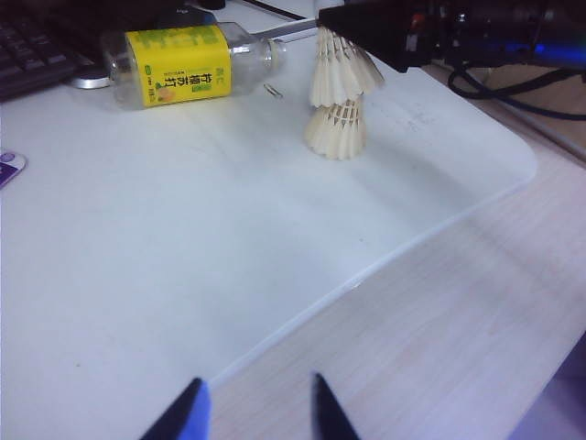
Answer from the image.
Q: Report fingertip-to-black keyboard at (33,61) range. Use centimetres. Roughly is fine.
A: 40 centimetres
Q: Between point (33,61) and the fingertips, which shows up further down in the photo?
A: the fingertips
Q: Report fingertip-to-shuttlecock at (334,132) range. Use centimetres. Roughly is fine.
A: 31 centimetres
